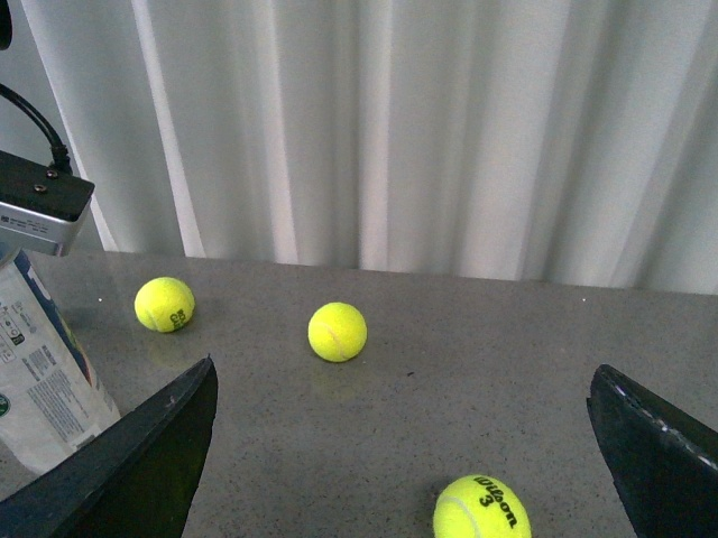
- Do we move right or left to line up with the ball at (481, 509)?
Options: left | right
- right
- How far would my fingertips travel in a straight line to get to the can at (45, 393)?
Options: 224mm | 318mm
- 318mm
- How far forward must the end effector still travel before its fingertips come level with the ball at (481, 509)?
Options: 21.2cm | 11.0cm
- 11.0cm
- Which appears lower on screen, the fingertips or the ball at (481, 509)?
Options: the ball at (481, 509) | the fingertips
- the ball at (481, 509)
